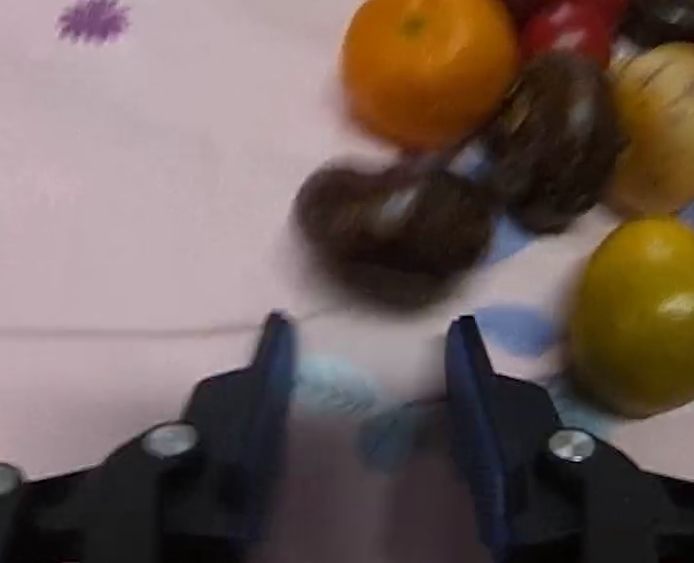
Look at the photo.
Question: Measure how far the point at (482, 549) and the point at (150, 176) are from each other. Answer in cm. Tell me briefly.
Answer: About 11.8 centimetres.

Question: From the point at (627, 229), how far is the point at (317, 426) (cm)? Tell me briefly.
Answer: Estimated: 7.6 centimetres.

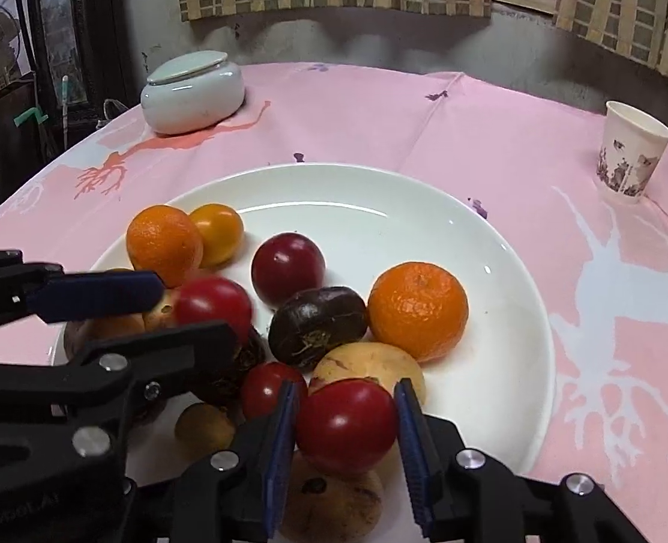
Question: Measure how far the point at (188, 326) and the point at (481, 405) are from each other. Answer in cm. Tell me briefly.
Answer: About 12.5 centimetres.

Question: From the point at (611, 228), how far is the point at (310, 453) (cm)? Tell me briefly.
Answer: Estimated: 28.5 centimetres.

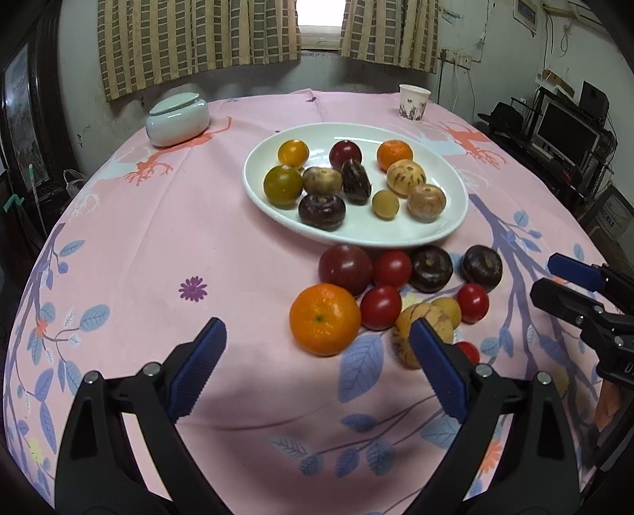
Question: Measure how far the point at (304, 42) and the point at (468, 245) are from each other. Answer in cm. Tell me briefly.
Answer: About 107.0 centimetres.

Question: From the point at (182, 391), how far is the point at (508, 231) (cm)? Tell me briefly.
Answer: Estimated: 35.1 centimetres.

